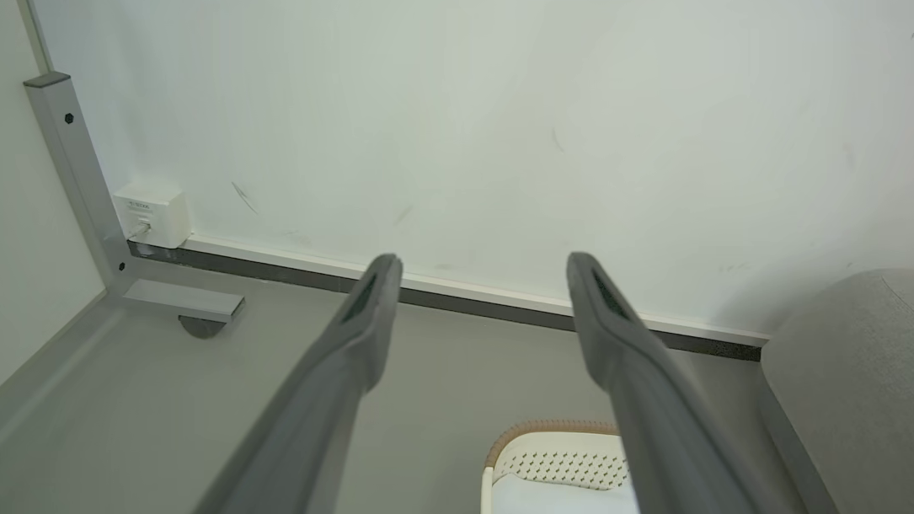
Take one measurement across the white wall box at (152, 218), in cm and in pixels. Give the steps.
Real size: about 10.9 cm
Endpoints: (152, 179), (152, 244)
Size in the image = 244 - 179 = 65 px
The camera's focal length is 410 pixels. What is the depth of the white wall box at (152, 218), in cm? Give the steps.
Depth = focal length * real size / size in the image = 410 * 10.9 / 65 = 68.8 cm
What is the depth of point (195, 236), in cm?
72.5
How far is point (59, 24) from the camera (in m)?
0.541
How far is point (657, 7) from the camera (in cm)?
49.8
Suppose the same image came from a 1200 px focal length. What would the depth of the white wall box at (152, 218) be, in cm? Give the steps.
Depth = focal length * real size / size in the image = 1200 * 10.9 / 65 = 201.2 cm
